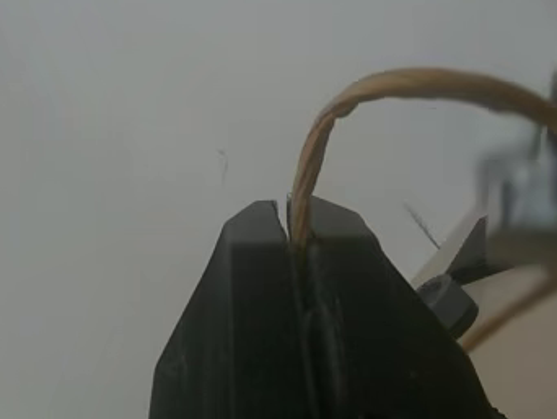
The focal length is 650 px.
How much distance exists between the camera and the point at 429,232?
75.5 cm

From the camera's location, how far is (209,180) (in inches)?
27.70

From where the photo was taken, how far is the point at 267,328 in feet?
0.214

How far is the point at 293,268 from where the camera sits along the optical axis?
7.4 cm

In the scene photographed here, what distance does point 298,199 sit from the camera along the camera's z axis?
0.089m

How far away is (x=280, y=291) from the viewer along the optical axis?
70 millimetres

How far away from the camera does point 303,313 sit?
6.8 centimetres

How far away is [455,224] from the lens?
2.517 ft
